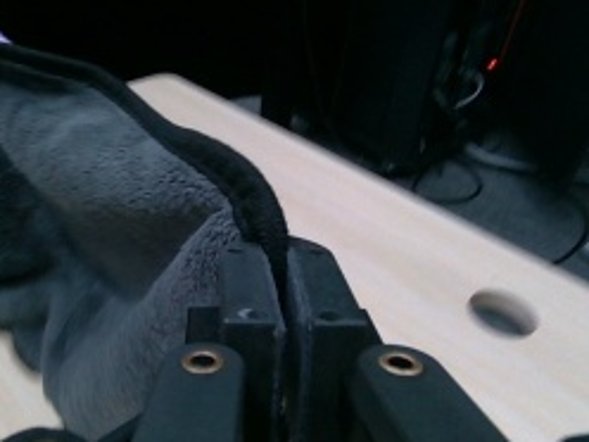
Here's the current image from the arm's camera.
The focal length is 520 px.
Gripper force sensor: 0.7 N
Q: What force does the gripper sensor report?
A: 0.7 N
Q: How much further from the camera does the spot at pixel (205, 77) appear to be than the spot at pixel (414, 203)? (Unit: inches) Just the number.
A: 38.4
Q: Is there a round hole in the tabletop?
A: Yes, there is a round hole in the tabletop.
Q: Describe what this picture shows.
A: A black two-fingered gripper is holding the dark edge of a fuzzy grey cloth over a pale wooden table, with cables on the floor in the dim background.
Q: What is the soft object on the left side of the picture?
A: It is a fuzzy grey cloth with a black edge.
